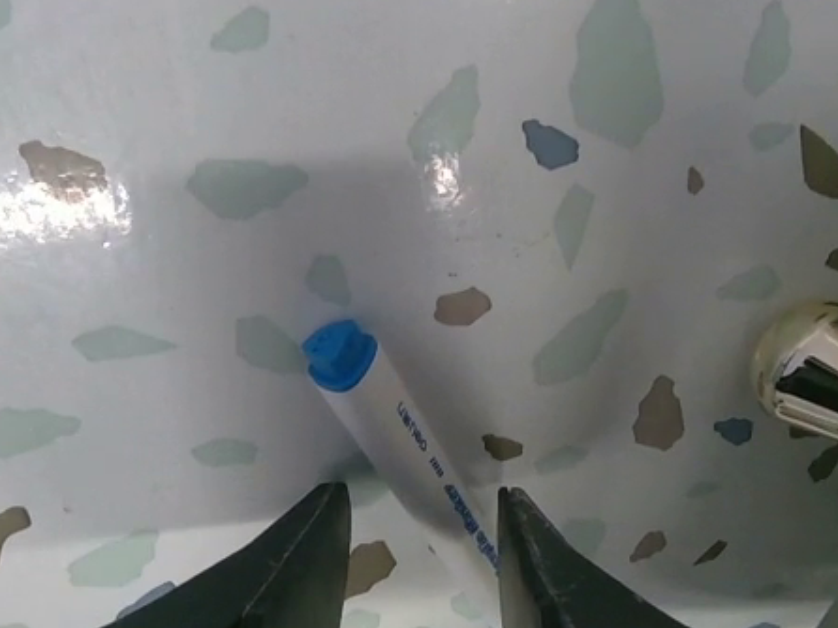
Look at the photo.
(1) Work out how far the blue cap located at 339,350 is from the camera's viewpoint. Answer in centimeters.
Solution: 12.4 centimeters
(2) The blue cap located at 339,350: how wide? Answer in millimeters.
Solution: 12 millimeters
